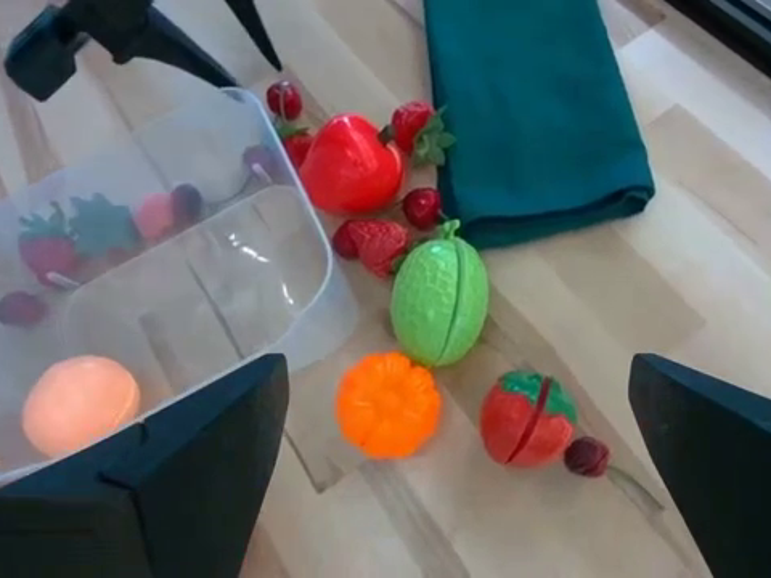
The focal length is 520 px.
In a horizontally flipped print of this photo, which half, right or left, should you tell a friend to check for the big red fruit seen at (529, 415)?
Left.
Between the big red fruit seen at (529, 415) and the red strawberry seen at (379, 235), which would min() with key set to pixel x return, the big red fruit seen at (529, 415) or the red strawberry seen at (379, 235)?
The red strawberry.
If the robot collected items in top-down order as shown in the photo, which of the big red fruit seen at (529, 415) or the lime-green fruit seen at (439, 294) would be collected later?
The big red fruit.
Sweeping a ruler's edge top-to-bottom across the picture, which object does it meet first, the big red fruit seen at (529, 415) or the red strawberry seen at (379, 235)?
The red strawberry.
